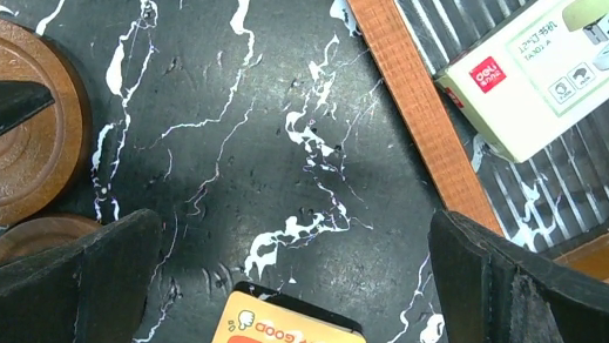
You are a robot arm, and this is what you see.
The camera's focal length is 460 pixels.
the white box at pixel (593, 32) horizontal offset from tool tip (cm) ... right 13
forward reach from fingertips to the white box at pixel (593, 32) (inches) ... 4
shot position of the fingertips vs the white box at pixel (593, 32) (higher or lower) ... lower
